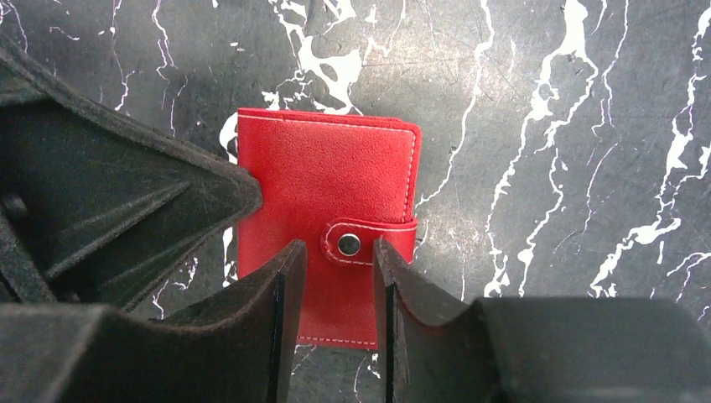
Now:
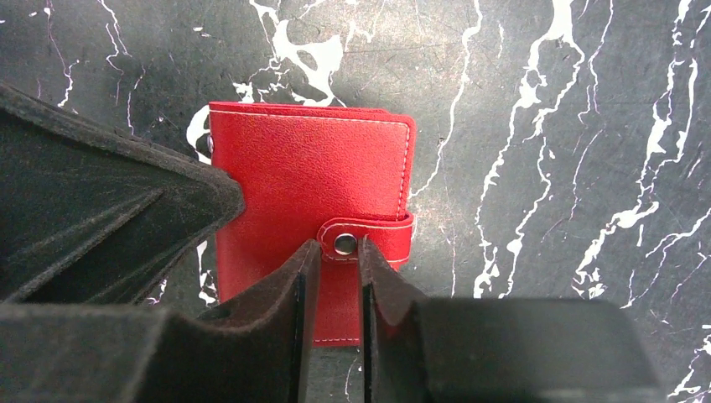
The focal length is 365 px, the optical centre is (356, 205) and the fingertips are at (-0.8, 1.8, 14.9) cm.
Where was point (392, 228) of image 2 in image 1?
[394, 231]
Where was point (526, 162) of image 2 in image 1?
[537, 173]
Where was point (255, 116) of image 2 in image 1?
[272, 121]
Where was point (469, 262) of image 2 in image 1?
[478, 269]
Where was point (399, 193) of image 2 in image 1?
[404, 198]
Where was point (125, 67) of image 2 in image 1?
[171, 77]
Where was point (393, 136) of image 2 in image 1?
[399, 143]
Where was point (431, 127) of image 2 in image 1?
[443, 136]
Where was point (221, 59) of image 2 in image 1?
[253, 70]
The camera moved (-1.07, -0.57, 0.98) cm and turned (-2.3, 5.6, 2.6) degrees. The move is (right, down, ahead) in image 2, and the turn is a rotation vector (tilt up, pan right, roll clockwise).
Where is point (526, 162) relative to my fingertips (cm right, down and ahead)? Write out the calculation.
Same point in image 1: (537, 173)
Lens distortion: small
Without the rotation = (537, 173) rotated by (2.3, -5.6, -2.6) degrees = (493, 153)
Shift in x = 493 − 526 = -33 px
Pixels from centre = 493 − 356 = 137 px
Depth = (focal length × move right − pixels from centre × move ahead) / shift = (365 × (-1.07) − 137 × 0.98) / (-33) = (-390.55 − 134.26) / (-33) = -524.81 / (-33) = 15.9 cm
Right of the camera = (x − centre x) × depth / focal length = (526 − 356) × 15.9 / 365 = 7.4 cm
Down from the camera = (y − centre y) × depth / focal length = (162 − 205) × 15.9 / 365 = -1.9 cm
Offset = (right, down, depth) − fingertips = (7.4, -1.9, 15.9) − (-0.8, 1.8, 14.9) = (8.2, -3.7, 1.0) cm
Between the fingers? no
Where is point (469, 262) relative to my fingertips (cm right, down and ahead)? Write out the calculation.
Same point in image 1: (478, 269)
Lens distortion: small
Without the rotation = (478, 269) rotated by (2.3, -5.6, -2.6) degrees = (441, 248)
Shift in x = 441 − 469 = -28 px
Pixels from centre = 441 − 356 = 85 px
Depth = (focal length × move right − pixels from centre × move ahead) / shift = (365 × (-1.07) − 85 × 0.98) / (-28) = (-390.55 − 83.3) / (-28) = -473.85 / (-28) = 16.9 cm
Right of the camera = (x − centre x) × depth / focal length = (469 − 356) × 16.9 / 365 = 5.2 cm
Down from the camera = (y − centre y) × depth / focal length = (262 − 205) × 16.9 / 365 = 2.6 cm
Offset = (right, down, depth) − fingertips = (5.2, 2.6, 16.9) − (-0.8, 1.8, 14.9) = (6.0, 0.8, 2.0) cm
Between the fingers? no
